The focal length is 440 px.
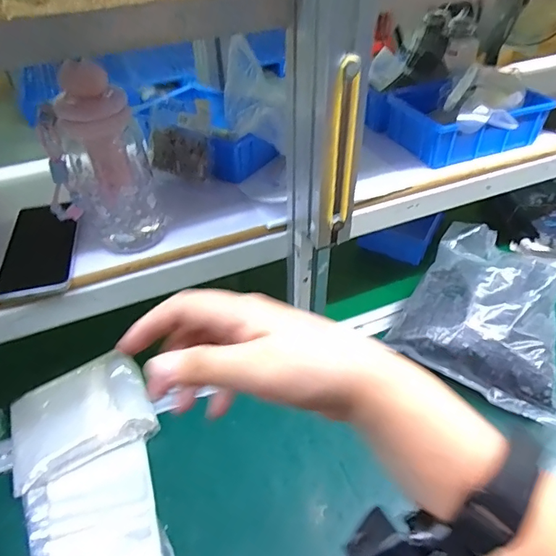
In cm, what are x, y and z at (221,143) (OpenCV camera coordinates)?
(-7.4, -17.6, 57.5)

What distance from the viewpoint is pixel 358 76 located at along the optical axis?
353 millimetres

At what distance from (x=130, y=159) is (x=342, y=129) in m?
0.226

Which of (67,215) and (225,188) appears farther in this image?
(225,188)

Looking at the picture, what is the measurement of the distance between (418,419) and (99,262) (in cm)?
39.5

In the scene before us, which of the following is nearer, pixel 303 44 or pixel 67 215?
pixel 303 44

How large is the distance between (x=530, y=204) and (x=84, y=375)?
0.827m

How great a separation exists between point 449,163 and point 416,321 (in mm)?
228

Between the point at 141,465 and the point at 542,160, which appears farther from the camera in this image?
the point at 542,160

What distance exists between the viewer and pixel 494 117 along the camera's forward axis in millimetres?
549

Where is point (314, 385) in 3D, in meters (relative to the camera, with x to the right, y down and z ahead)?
(0.018, 0.054, 0.220)

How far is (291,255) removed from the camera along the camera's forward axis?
0.568m

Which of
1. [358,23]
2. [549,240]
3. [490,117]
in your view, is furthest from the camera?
[549,240]

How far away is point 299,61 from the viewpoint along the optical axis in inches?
15.12

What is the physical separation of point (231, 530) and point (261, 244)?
1.099 ft

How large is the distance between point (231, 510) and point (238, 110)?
0.535 meters

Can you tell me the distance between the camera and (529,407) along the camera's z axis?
0.574 metres

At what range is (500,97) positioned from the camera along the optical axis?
22.51 inches

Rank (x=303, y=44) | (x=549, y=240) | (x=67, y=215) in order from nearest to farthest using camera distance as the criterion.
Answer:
1. (x=303, y=44)
2. (x=67, y=215)
3. (x=549, y=240)

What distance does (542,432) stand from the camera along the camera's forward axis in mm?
586

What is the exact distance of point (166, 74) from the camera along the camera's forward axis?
0.655m

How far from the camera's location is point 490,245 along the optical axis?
0.763 m

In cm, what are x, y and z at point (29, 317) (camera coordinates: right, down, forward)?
(-27.1, 4.3, 48.2)
